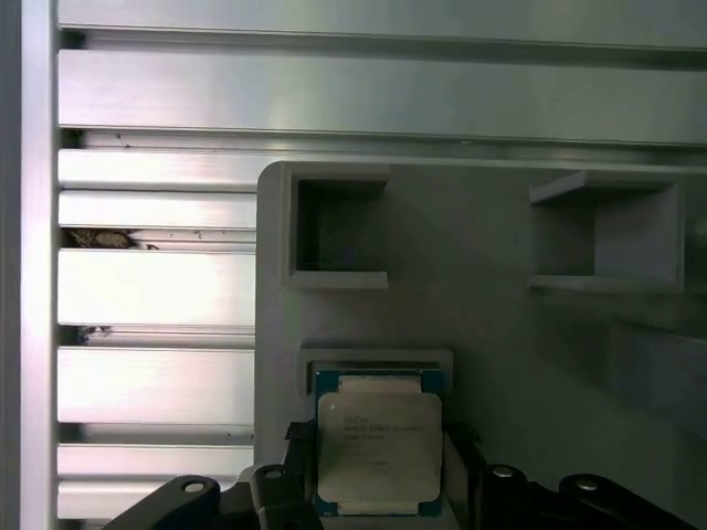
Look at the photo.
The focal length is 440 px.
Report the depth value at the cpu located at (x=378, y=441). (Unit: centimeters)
14.3 centimeters

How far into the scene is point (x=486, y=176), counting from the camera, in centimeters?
17.1 centimeters

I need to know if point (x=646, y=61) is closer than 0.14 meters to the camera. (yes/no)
No

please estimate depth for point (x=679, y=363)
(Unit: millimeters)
140 millimeters

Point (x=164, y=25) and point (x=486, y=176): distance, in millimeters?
141 millimeters

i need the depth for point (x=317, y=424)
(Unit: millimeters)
146 millimeters

